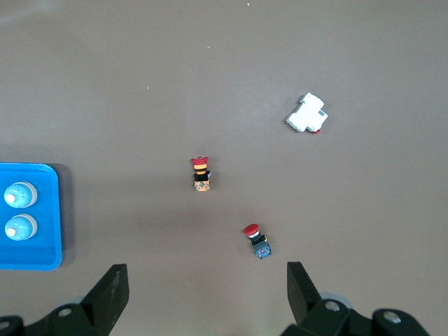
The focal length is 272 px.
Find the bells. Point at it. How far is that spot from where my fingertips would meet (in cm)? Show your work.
Where the fingertips would meet: at (207, 267), depth: about 16.4 cm
Bells: at (19, 195), depth: about 63.1 cm
Ahead = object depth - fingertip depth = 63.1 - 16.4 = 46.7 cm
Right of the fingertips: about -47.5 cm
Down from the fingertips: about 0.1 cm
Total distance = sqrt(ahead^2 + right^2 + down^2) = sqrt(46.7^2 + (-47.5)^2 + 0.1^2) = 66.6 cm
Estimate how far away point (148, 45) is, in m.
0.621
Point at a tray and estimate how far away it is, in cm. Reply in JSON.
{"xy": [42, 218], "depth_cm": 67.6}
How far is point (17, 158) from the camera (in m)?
0.660
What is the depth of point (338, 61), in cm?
61.3
